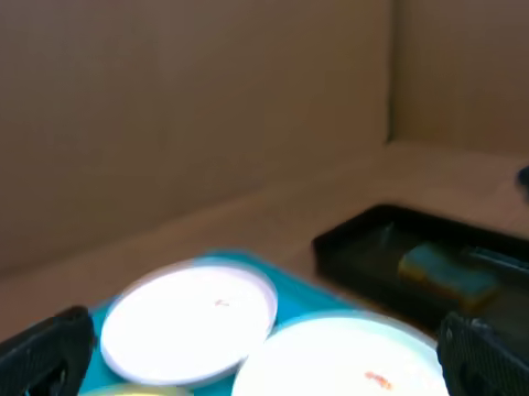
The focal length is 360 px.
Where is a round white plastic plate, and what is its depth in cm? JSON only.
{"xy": [190, 319], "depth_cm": 40.2}
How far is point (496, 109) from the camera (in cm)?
88.0
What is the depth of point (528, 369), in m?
0.064
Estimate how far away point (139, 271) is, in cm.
52.2
